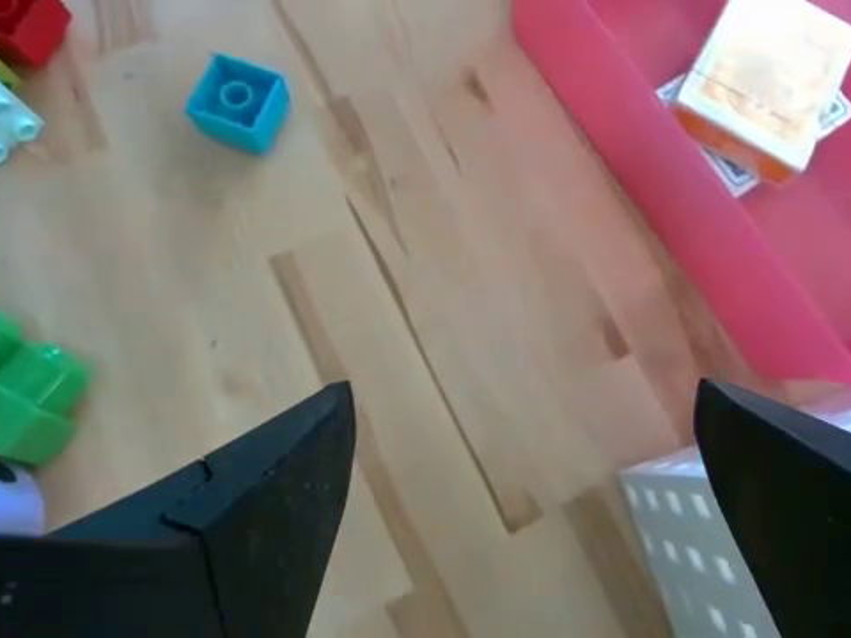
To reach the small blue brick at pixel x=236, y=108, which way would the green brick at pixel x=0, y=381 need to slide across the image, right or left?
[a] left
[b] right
b
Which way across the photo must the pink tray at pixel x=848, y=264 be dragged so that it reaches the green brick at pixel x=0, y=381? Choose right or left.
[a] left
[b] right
a
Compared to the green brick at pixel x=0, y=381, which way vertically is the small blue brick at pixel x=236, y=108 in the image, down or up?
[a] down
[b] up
b
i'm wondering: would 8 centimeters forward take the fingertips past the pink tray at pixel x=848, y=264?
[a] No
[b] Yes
a
